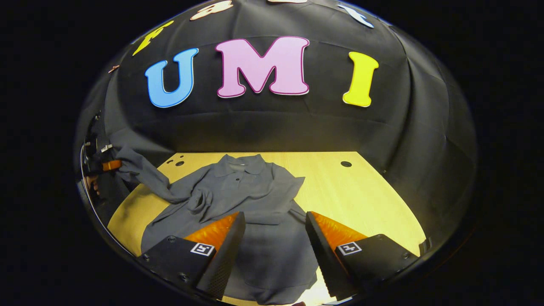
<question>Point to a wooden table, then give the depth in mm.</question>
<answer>(361, 191), 392 mm</answer>
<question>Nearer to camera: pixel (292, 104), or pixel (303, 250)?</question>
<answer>Pixel (303, 250)</answer>
